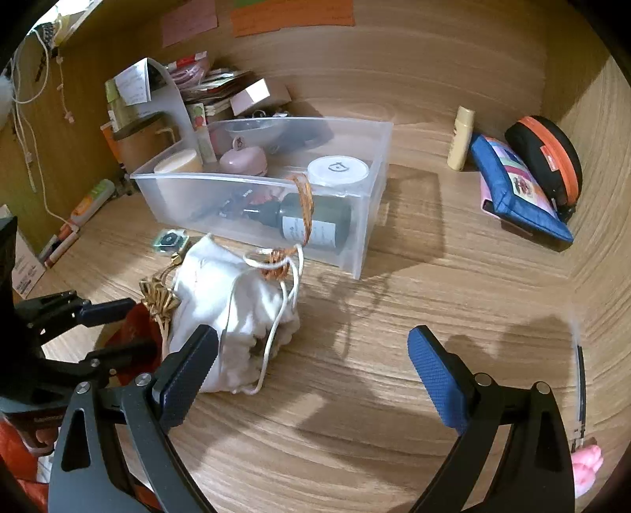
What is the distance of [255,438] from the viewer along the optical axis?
4.44 inches

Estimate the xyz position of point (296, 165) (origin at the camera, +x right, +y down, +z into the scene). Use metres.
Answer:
(-0.021, -0.133, 0.316)

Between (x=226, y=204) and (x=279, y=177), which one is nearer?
(x=226, y=204)

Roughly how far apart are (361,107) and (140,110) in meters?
0.388

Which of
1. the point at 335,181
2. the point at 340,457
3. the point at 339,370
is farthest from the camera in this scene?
the point at 335,181

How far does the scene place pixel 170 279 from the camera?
0.647ft

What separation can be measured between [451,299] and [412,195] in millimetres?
143

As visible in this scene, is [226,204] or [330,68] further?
[330,68]

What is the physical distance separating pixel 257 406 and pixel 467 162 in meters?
0.435

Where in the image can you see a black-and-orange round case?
(548, 158)

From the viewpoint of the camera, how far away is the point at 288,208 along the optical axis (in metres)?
0.164

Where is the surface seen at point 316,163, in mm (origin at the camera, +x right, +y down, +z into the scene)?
(5, -108, 251)

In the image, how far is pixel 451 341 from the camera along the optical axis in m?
0.145

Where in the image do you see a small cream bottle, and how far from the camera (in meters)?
[462,138], 0.265 meters

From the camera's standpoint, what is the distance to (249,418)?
0.121 metres

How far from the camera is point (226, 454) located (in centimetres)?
10.4

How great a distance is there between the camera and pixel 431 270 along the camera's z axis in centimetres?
18.9

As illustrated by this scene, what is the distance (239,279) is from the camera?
0.422 feet

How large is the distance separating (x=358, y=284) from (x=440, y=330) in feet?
0.236

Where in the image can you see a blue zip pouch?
(517, 189)
